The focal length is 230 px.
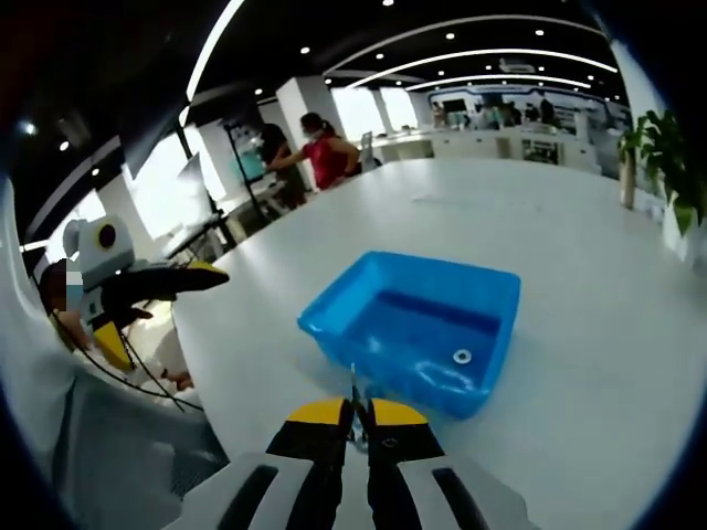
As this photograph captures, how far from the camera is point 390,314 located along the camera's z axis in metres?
0.252

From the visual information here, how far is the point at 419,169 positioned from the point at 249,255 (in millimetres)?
700

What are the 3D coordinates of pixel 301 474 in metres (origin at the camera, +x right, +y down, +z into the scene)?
(-0.014, 0.050, 0.045)

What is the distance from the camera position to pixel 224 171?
11.188 ft

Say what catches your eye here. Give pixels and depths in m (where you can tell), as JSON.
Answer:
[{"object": "container", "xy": [389, 320], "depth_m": 0.245}, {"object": "tweezers", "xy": [354, 387]}]

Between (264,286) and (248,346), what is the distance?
0.468ft

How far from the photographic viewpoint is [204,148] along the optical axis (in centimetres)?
301.5

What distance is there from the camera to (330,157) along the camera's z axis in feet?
5.198

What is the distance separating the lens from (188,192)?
2.225 ft

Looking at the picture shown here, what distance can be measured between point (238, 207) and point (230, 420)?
2.086 metres

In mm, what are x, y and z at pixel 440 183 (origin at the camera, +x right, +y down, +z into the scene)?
(243, -290, 599)

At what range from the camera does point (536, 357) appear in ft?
0.504

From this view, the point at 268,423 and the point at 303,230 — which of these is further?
the point at 303,230

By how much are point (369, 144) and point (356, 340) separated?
194.8cm

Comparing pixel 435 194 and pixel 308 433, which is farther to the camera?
pixel 435 194

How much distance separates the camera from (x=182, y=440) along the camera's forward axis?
15.0 cm

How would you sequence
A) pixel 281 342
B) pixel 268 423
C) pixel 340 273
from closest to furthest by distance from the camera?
1. pixel 268 423
2. pixel 281 342
3. pixel 340 273

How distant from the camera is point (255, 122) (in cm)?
137.1
